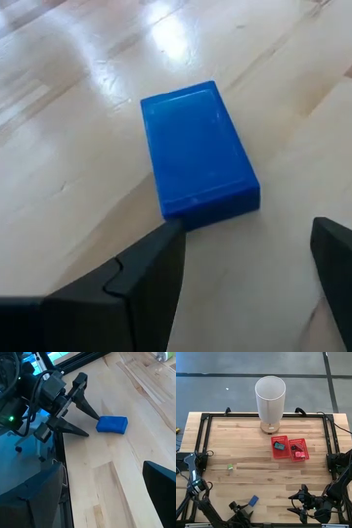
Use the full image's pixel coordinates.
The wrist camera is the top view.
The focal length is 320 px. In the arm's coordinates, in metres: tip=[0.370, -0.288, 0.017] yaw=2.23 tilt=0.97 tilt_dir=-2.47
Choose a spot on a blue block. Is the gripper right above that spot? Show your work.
Blue block: at (197, 147)
Where the gripper would land: (246, 240)
Error right in the picture ≈ -0.018 m
Error up in the picture ≈ 0.032 m
Picture right, in the arm's axes = (cos(yaw), sin(yaw)) = (cos(2.23), sin(2.23)) = (-0.612, 0.790)
Picture up, in the arm's axes = (-sin(yaw), cos(yaw)) = (-0.790, -0.612)
Move = error right × picture right + error up × picture up = -0.018 × (-0.612, 0.790) + 0.032 × (-0.790, -0.612) = (-0.014, -0.034) m
Target = tip + move = (0.370, -0.288) + (-0.014, -0.034) = (0.356, -0.322) m
Length of the move = √((-0.014)² + (-0.034)²) = 0.037 m
Lined up (within 0.02 m)? 0.037 ≥ 0.02, so no
